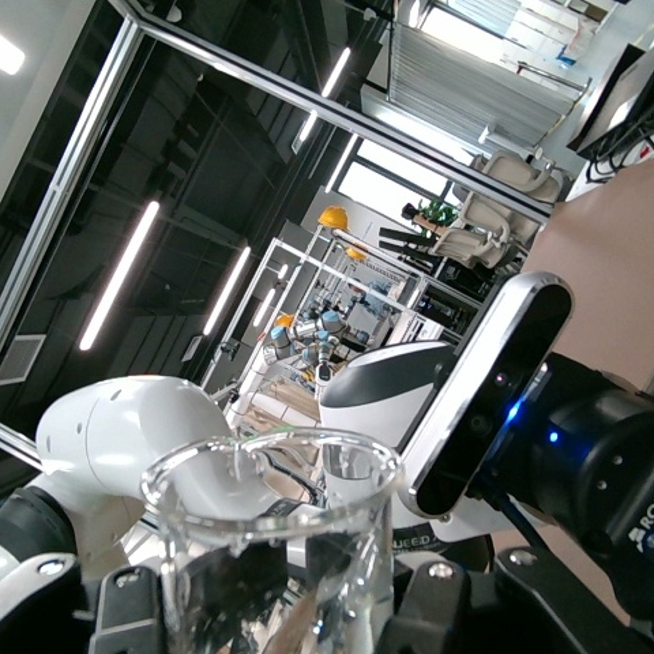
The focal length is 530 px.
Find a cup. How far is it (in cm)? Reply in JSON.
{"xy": [254, 575], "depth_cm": 9.5}
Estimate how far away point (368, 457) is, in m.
0.132
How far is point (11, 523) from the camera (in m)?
0.509
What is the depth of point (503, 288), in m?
0.209
